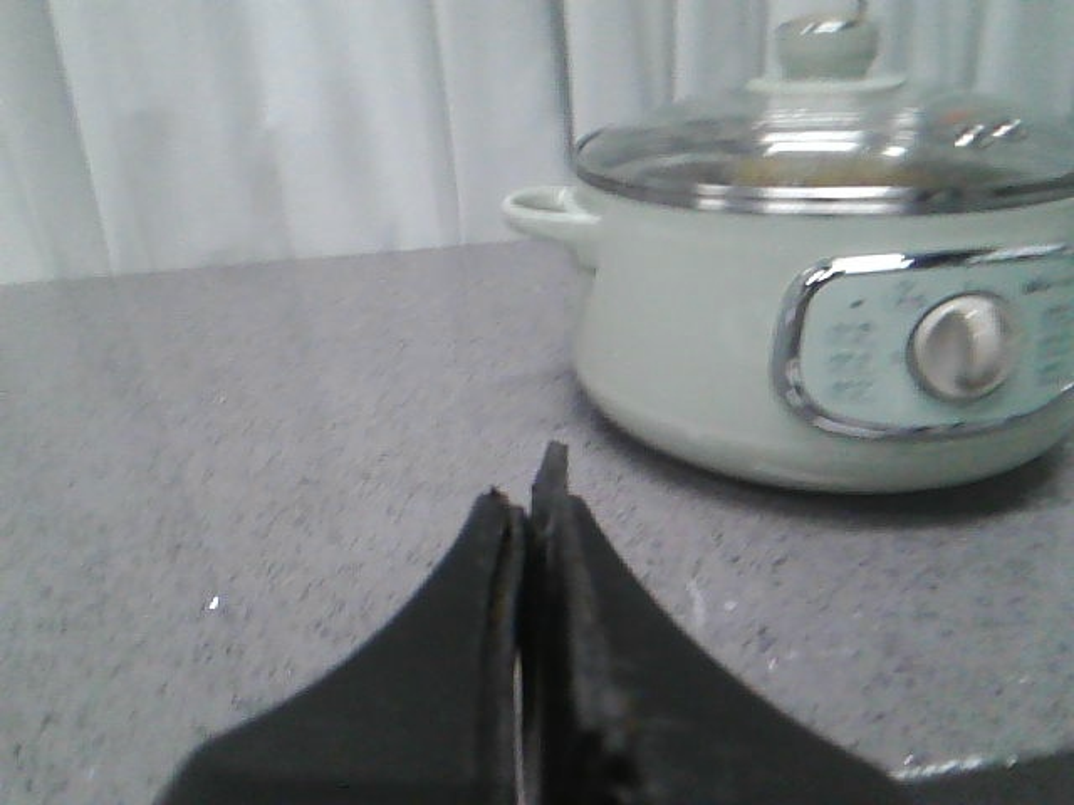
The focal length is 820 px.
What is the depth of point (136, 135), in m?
0.71
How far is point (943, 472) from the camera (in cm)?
32.9
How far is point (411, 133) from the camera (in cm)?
75.6
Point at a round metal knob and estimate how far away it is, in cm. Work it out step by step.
Pixel: (964, 344)
Endpoints: (912, 365), (1016, 331)
Apparent span = sqrt((1016 - 912)**2 + (365 - 331)**2) = 109 px
Actual span ~ 3.8 cm
Depth = focal length * actual span / apparent span = 820 * 3.8 / 109 = 28.6 cm
